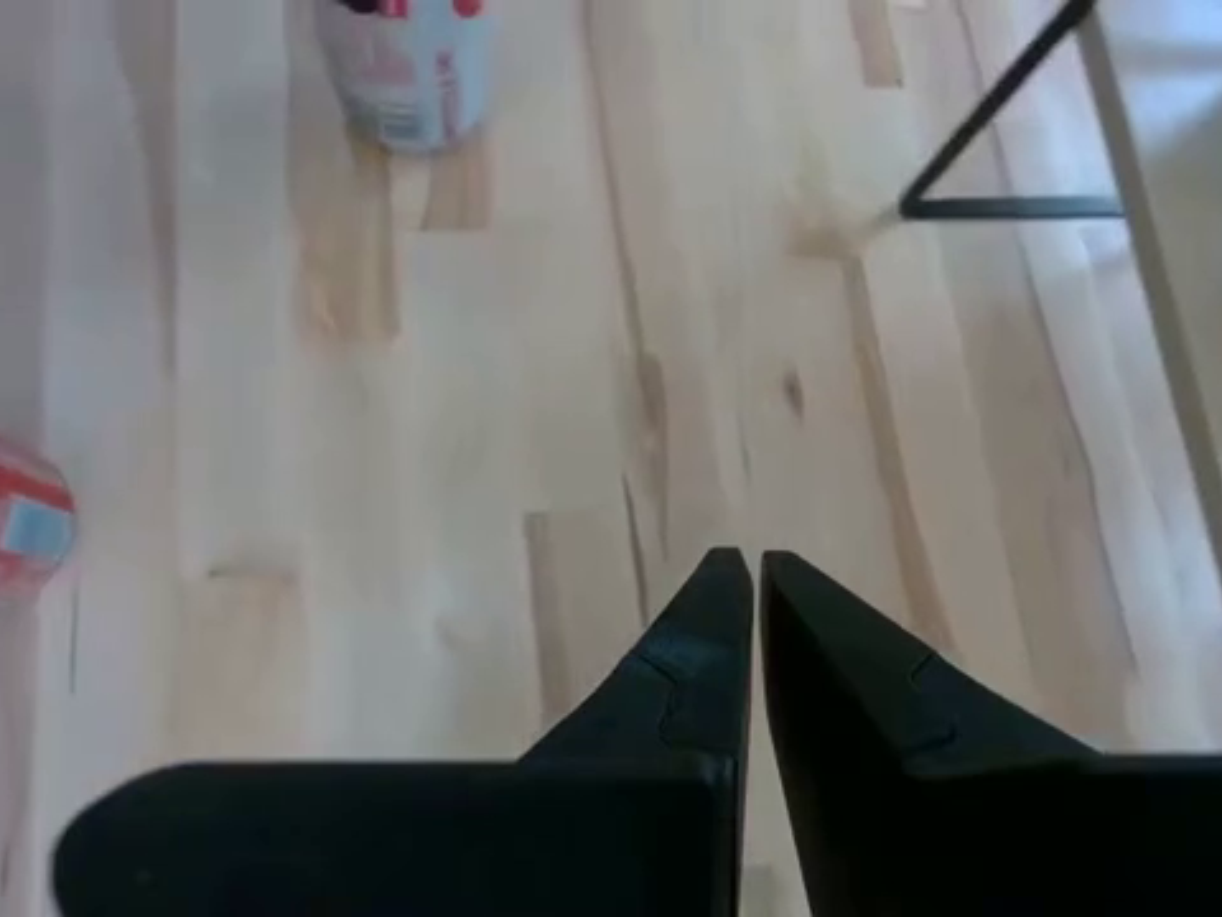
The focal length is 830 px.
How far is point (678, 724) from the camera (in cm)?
6.2
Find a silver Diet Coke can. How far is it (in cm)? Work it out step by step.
Pixel: (406, 47)
Edges: (334, 76), (484, 76)
Apparent span = 484 - 334 = 150 px
Real span ~ 5.7 cm
Depth = focal length * real span / apparent span = 830 * 5.7 / 150 = 31.5 cm
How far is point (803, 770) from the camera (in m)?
0.083
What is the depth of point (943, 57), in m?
0.449
